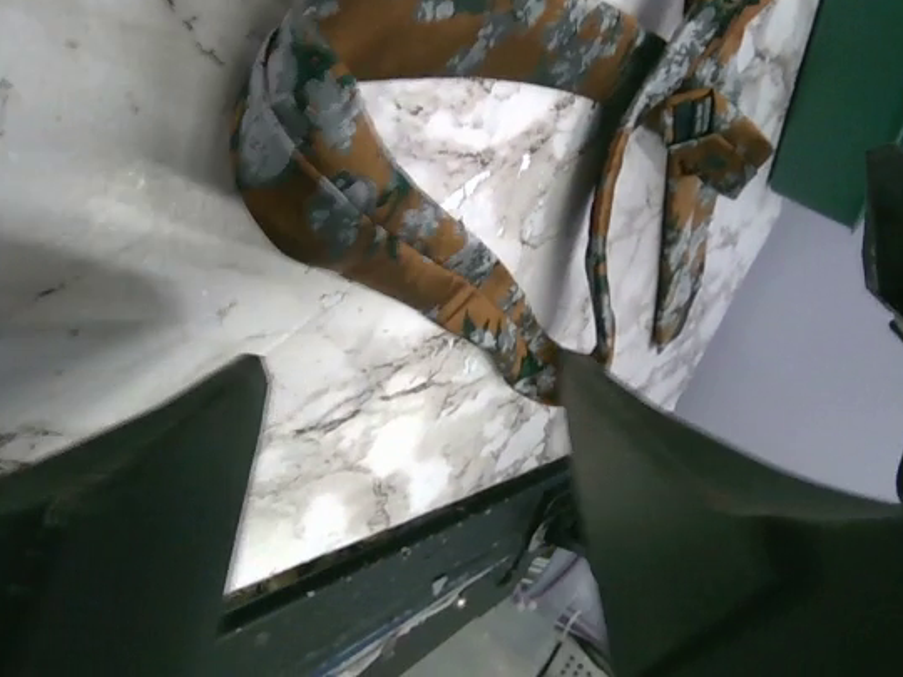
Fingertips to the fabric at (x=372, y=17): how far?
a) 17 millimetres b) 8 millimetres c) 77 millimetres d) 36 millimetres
c) 77 millimetres
